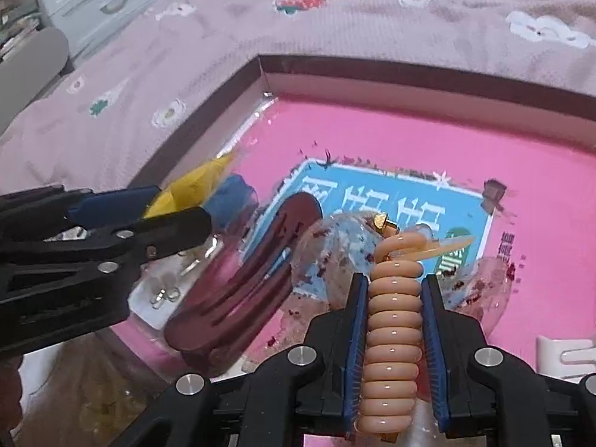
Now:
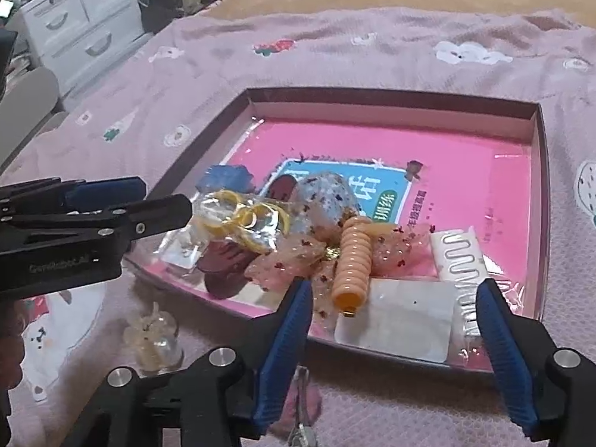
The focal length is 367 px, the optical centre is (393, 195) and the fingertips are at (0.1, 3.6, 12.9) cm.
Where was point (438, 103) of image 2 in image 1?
[521, 95]
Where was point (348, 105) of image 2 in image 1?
[395, 86]
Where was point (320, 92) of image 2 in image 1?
[357, 65]
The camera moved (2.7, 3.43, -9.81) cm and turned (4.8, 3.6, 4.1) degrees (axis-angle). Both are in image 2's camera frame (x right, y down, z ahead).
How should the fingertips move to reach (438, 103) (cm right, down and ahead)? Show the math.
Same point in image 1: (521, 95)
Lens distortion: too large to triangulate
Depth by eye ≈ 32.0 cm
Right of the camera ≈ 4.0 cm
Down from the camera ≈ -8.3 cm
Offset = (right, down, depth) - fingertips = (4.0, -8.3, 32.0) - (0.1, 3.6, 12.9) = (3.9, -11.9, 19.1) cm
Between the fingers? no
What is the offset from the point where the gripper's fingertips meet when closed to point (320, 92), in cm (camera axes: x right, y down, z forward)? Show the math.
Same point in image 1: (357, 65)
Lens distortion: small
Without the rotation = (357, 65) rotated by (-4.8, -3.6, -4.1) degrees = (327, 101)
Shift in y = 101 - 92 = 9 px, too small to triangulate
Depth by eye ≈ 34.7 cm
Right of the camera ≈ -7.3 cm
Down from the camera ≈ -10.2 cm
Offset = (right, down, depth) - fingertips = (-7.3, -10.2, 34.7) - (0.1, 3.6, 12.9) = (-7.4, -13.8, 21.8) cm
Between the fingers? no
